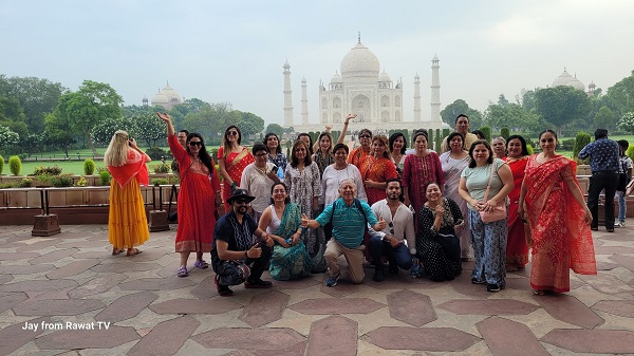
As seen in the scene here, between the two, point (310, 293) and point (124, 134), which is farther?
point (124, 134)

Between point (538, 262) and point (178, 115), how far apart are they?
48755mm

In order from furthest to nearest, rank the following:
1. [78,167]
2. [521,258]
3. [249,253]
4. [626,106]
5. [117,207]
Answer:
[626,106] > [78,167] > [117,207] > [521,258] > [249,253]

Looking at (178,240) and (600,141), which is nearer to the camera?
(178,240)

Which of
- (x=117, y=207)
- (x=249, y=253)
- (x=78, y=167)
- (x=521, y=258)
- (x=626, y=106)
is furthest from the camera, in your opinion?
(x=626, y=106)

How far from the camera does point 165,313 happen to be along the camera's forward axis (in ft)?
10.0

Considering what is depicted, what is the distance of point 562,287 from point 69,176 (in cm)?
877

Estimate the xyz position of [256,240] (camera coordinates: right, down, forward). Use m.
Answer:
(-0.44, 0.45, 3.52)

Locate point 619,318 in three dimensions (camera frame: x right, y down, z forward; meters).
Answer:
(1.76, 0.82, 2.83)

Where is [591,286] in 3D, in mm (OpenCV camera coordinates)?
(1932, 767, 3436)

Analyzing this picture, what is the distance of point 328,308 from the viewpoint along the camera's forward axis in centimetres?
307

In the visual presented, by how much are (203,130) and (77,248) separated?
123ft

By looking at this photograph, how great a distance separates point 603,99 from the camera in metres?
42.9

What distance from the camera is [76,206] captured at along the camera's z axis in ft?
20.8

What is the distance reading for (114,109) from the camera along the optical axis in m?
30.5

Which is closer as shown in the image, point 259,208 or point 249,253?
point 249,253

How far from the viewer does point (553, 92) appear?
39.8 metres

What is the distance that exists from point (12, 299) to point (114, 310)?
2.75 feet

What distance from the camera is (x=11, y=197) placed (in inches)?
261

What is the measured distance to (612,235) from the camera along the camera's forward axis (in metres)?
5.13

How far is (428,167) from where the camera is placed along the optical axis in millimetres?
3975

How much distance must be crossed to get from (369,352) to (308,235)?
5.08 feet

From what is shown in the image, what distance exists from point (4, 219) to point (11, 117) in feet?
99.3
